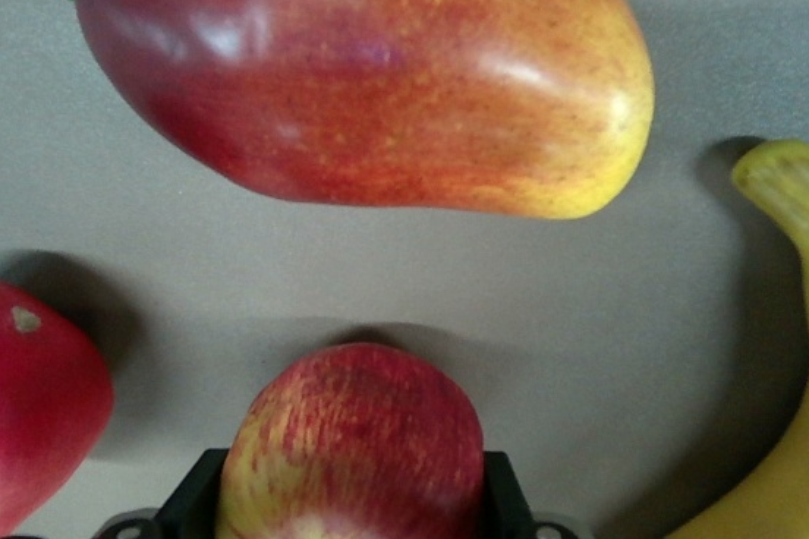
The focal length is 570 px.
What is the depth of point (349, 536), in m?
0.12
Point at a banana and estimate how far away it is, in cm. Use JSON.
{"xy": [777, 535], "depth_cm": 15.2}
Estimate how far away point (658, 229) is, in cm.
15.3
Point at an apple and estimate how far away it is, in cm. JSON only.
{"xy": [351, 491], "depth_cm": 12.2}
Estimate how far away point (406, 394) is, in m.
0.14
